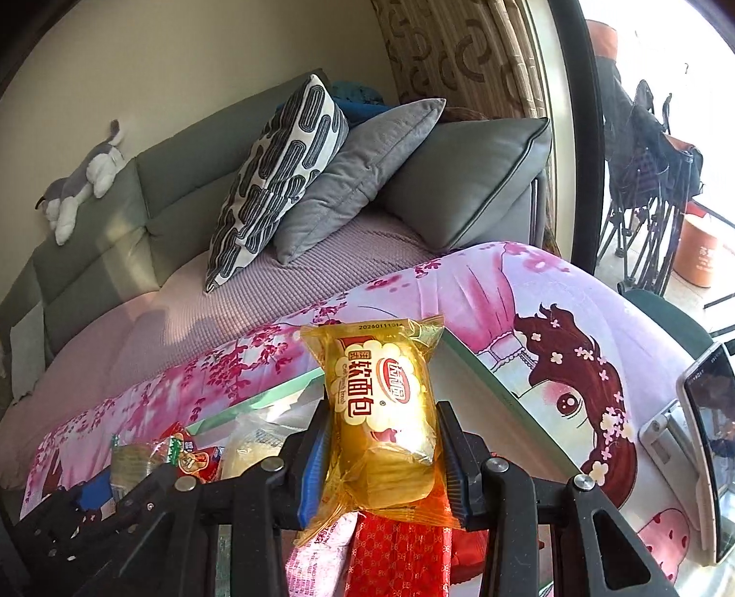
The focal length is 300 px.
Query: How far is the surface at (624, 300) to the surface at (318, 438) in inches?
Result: Just about 13.6 inches.
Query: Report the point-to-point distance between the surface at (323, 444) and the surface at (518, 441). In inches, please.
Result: Looks like 6.1 inches.
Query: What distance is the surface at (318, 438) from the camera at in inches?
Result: Somewhere near 3.4 inches.
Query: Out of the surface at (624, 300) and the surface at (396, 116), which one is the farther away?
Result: The surface at (396, 116).
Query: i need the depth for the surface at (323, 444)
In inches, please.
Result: I'd say 3.4 inches.
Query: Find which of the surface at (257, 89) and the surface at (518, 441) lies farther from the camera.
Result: It's the surface at (257, 89).
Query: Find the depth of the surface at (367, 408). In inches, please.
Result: Approximately 3.8 inches.
